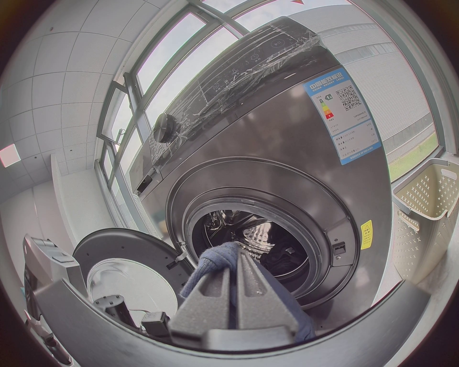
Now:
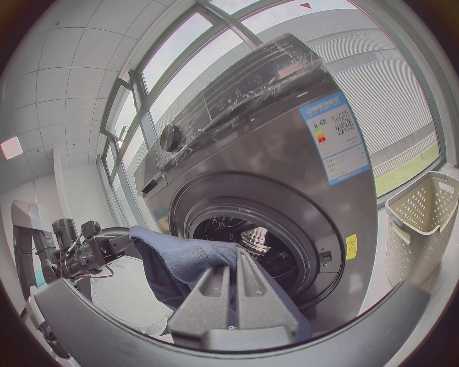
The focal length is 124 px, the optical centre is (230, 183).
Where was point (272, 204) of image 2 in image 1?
[278, 192]
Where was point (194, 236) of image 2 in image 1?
[193, 235]
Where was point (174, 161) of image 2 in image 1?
[168, 152]
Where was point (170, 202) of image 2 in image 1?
[166, 199]
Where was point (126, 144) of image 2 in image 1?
[123, 147]
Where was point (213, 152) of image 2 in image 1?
[210, 138]
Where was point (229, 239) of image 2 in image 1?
[230, 237]
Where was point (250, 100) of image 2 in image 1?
[248, 78]
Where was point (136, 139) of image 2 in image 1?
[133, 142]
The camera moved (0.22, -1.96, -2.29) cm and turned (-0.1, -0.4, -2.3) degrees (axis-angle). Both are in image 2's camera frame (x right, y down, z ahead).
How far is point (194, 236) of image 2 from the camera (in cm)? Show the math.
Match in image 1: (193, 235)
Lens distortion: too large to triangulate
Estimated depth ≈ 31.9 cm
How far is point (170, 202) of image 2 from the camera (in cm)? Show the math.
Match in image 1: (166, 199)
Lens distortion: too large to triangulate
Estimated depth ≈ 32.0 cm
